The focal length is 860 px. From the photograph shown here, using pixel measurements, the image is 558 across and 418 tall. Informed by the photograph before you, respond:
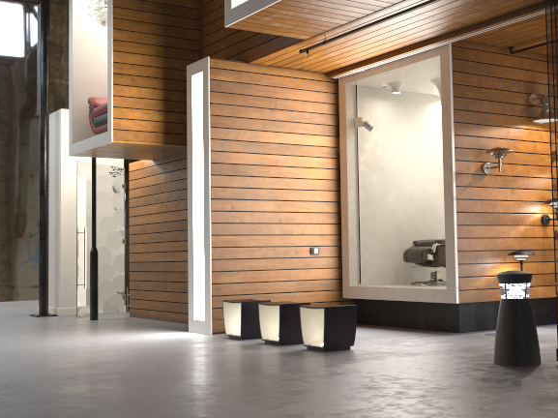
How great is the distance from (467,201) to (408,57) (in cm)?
177

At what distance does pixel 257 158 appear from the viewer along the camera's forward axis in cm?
989

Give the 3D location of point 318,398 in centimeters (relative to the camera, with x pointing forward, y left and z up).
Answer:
(505, -24, -111)

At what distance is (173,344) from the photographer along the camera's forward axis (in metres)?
8.46

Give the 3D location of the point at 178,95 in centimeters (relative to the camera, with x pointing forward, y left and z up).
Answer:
(1073, 124, 141)

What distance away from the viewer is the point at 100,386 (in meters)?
5.80

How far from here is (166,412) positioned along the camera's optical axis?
4737 millimetres

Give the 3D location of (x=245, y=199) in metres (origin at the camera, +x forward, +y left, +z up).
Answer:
(9.80, 0.38, 0.11)

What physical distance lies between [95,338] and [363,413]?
5496 millimetres

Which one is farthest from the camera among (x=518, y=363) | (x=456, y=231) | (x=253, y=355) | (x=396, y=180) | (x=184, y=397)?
(x=396, y=180)

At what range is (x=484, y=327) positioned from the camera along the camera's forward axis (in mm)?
9055

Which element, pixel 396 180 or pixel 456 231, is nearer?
pixel 456 231

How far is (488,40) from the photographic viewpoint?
884cm

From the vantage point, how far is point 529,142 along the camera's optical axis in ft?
30.6

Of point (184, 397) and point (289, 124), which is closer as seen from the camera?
point (184, 397)

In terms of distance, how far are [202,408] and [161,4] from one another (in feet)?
22.8

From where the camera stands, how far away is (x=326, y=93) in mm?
10444

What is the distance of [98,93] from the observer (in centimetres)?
1173

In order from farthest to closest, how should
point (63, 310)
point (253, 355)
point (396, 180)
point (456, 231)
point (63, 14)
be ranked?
point (63, 14) > point (63, 310) > point (396, 180) > point (456, 231) > point (253, 355)

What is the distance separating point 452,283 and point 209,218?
2.76m

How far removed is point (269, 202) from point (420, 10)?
10.3 feet

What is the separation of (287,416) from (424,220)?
6.71 meters

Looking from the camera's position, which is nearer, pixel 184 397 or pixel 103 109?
pixel 184 397
